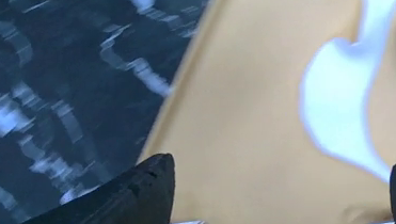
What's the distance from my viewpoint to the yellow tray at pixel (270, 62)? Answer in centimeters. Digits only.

28.7

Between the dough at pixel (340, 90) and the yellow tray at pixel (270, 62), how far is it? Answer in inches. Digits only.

1.9

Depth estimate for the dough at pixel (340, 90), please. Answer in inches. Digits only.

11.2

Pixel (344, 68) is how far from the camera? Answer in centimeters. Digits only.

28.1

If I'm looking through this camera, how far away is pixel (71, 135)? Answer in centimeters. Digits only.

32.1

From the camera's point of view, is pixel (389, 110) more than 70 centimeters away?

Nope.

